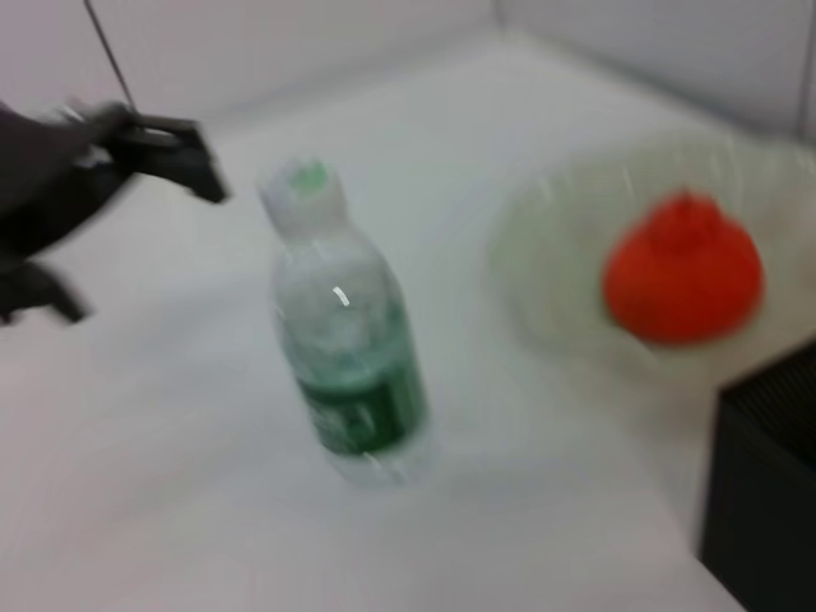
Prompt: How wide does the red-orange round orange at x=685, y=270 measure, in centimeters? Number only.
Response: 8.0

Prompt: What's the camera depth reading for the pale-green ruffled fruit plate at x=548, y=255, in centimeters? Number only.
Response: 50.2

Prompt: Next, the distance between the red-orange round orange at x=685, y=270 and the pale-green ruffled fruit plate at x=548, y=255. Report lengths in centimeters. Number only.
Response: 11.1

